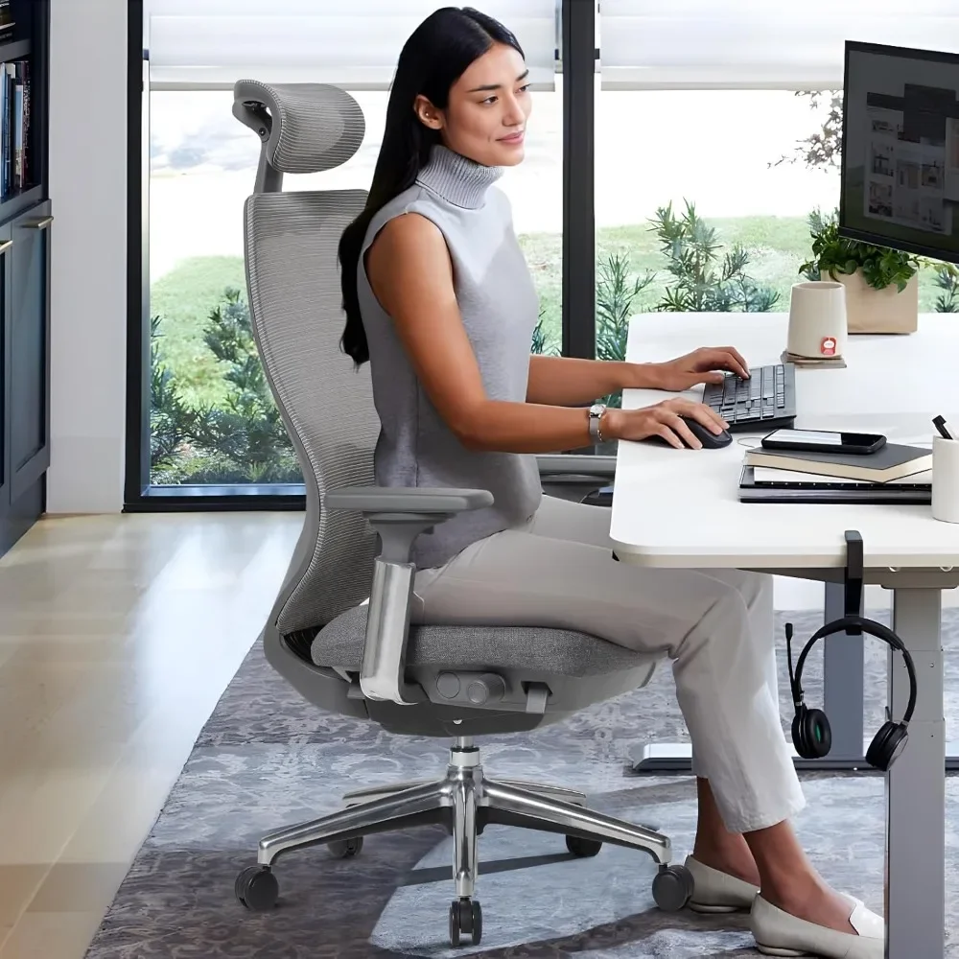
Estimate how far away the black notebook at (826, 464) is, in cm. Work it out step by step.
Opposite edges: (745, 462), (931, 462)
Actual size ≈ 21.5 cm
Apparent size = 931 - 745 = 186 px
Focal length ≈ 2770 px
Depth = focal length * actual size / apparent size = 2770 * 21.5 / 186 = 320.2 cm
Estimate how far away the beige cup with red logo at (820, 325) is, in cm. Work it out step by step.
Opposite edges: (816, 281), (816, 360)
Actual size ≈ 13.4 cm
Apparent size = 360 - 281 = 79 px
Depth = focal length * actual size / apparent size = 2770 * 13.4 / 79 = 469.8 cm
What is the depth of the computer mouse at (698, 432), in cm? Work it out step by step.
Opposite edges: (645, 438), (729, 445)
Actual size ≈ 10.7 cm
Apparent size = sqrt((729 - 645)^2 + (445 - 438)^2) = 84 px
Depth = focal length * actual size / apparent size = 2770 * 10.7 / 84 = 352.8 cm
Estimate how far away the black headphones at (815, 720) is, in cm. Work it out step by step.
Opposite edges: (854, 530), (869, 766)
Actual size ≈ 24.9 cm
Apparent size = sqrt((869 - 854)^2 + (766 - 530)^2) = 236 px
Depth = focal length * actual size / apparent size = 2770 * 24.9 / 236 = 292.3 cm
